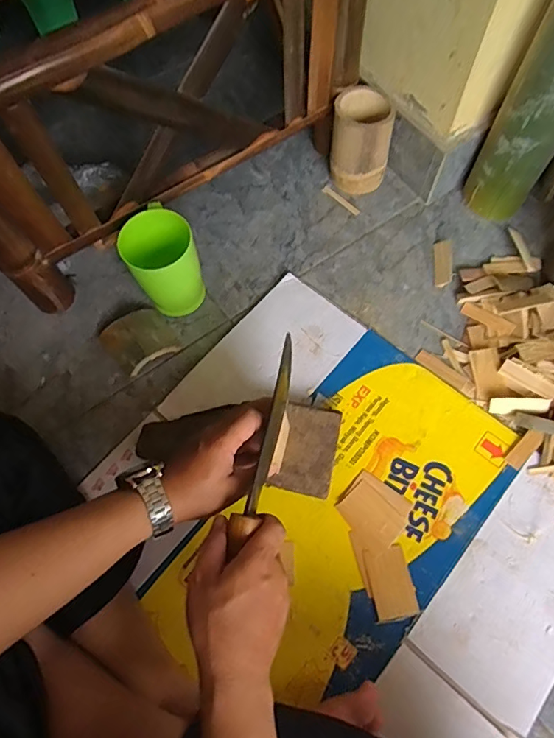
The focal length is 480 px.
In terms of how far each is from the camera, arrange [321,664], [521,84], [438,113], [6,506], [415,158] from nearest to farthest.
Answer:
[6,506]
[321,664]
[521,84]
[438,113]
[415,158]

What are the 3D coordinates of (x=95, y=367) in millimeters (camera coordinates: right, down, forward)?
(-249, -2, 652)

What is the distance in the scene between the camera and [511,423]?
607 mm

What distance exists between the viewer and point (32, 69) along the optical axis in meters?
0.439

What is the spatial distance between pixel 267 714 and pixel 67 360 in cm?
50.0

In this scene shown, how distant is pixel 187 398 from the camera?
628 millimetres

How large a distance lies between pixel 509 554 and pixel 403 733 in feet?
0.721

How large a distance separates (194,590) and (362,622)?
0.749 ft

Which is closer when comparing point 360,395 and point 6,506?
point 6,506

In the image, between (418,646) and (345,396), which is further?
(345,396)

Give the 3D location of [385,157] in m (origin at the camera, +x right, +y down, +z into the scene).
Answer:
(0.163, -0.317, 0.715)

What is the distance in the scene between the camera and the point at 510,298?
0.662m

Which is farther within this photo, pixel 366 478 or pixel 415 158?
pixel 415 158

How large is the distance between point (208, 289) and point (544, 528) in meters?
0.534

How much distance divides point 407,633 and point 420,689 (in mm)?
52

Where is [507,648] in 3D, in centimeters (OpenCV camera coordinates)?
(24.9, 30.1, 51.2)

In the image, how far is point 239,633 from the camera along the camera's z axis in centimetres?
37.1

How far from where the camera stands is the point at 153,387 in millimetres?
643

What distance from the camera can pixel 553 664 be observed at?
50.5cm

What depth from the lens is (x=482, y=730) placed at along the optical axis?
0.484 meters

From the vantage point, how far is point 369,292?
691mm

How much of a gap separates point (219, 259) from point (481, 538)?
51.6 cm

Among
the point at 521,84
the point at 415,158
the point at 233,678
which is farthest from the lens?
the point at 415,158
